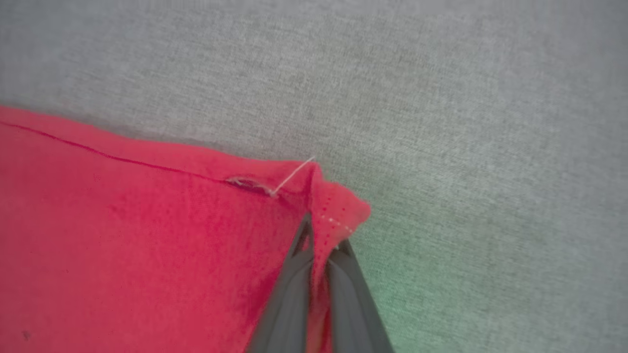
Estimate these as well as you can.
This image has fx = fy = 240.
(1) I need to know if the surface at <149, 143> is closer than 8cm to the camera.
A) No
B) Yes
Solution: A) No
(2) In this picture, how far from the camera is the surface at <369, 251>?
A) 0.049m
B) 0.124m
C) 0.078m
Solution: B) 0.124m
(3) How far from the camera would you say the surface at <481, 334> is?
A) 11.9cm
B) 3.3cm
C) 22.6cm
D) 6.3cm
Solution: A) 11.9cm
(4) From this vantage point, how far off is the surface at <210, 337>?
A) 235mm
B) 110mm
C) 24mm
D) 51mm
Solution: B) 110mm
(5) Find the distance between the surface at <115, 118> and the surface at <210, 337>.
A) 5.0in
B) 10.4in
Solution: A) 5.0in
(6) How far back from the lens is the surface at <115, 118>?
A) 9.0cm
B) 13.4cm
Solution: B) 13.4cm
